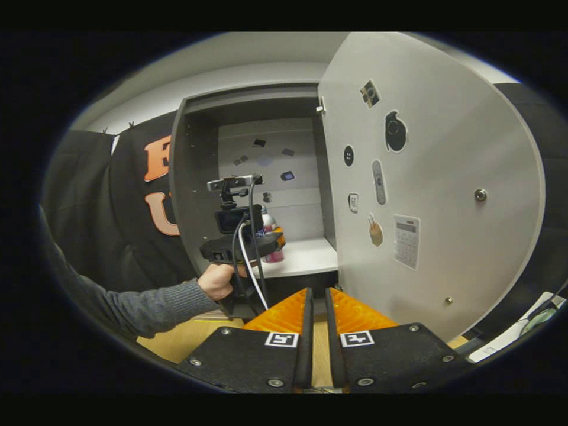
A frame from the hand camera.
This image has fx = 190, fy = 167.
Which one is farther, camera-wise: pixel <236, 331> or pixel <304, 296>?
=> Pixel <304, 296>.
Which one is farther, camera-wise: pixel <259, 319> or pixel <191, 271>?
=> Pixel <191, 271>.
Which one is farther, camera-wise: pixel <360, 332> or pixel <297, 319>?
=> Pixel <297, 319>.
